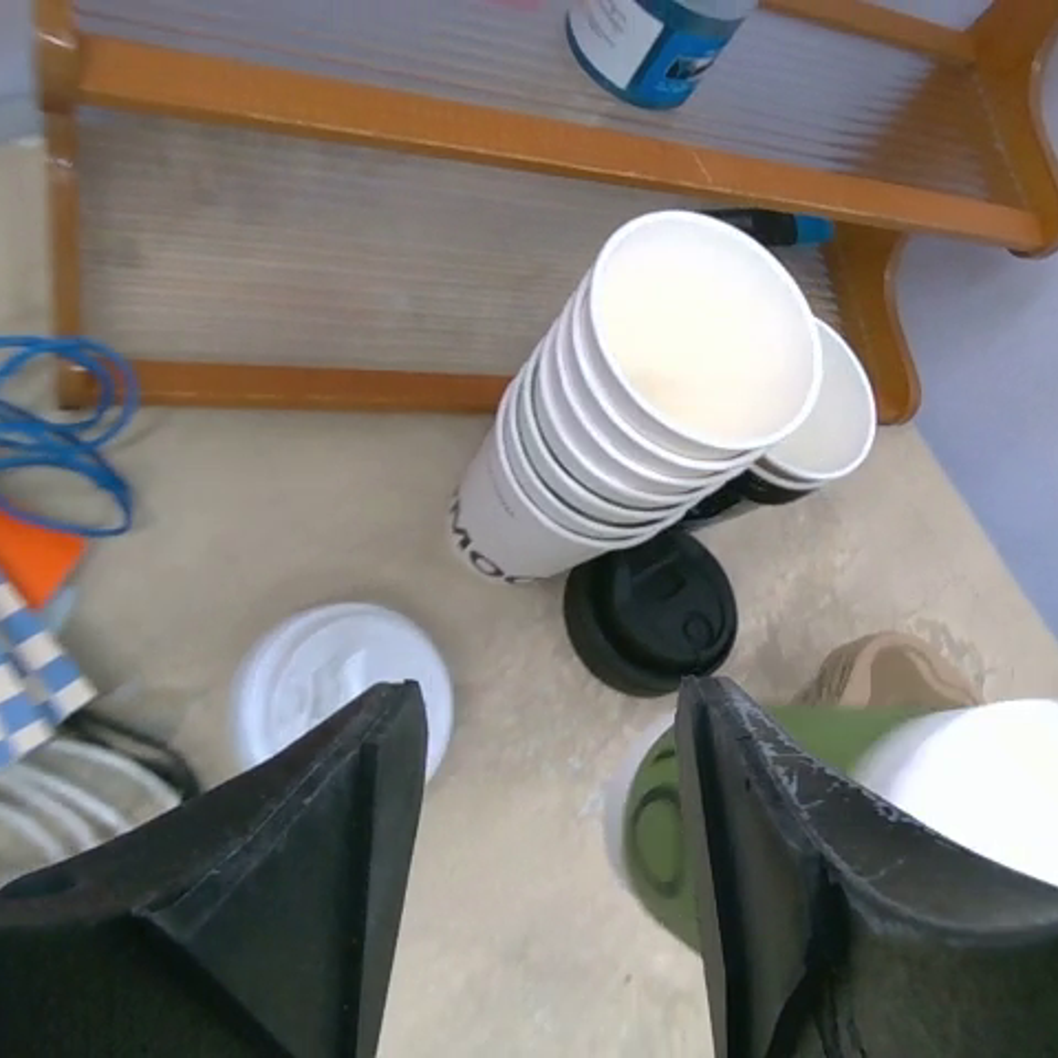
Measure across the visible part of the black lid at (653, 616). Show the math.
True size ≈ 8.8 cm
Opposite edges: (573, 647), (730, 588)
Size in pixels = √((730 - 573)² + (647 - 588)²) = 168 px
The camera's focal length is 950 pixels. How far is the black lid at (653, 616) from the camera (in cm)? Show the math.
Depth = focal length × true size / size in pixels = 950 × 8.8 / 168 = 49.8 cm
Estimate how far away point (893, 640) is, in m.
0.498
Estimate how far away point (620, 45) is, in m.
0.386
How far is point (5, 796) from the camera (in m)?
0.355
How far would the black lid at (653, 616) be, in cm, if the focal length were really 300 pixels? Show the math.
Depth = focal length × true size / size in pixels = 300 × 8.8 / 168 = 15.7 cm
